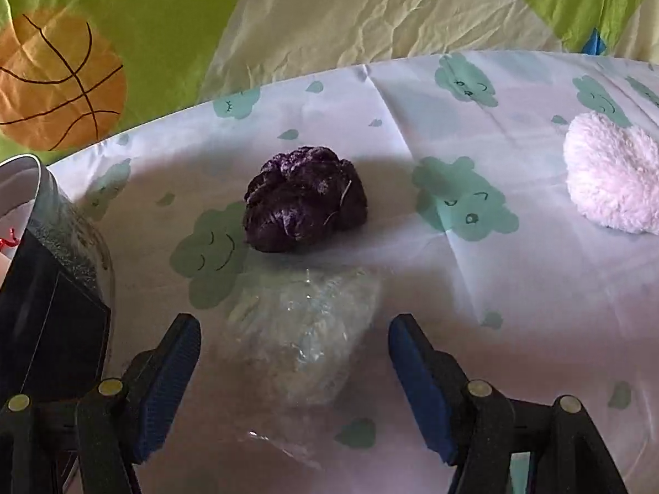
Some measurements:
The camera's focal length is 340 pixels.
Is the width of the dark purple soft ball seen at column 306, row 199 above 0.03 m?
yep
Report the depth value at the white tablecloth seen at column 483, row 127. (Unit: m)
0.180 m
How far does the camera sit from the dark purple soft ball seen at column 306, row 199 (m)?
0.133 m
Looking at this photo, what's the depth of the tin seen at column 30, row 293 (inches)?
4.0 in
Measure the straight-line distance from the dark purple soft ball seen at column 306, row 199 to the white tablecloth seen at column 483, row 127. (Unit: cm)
13.2 cm
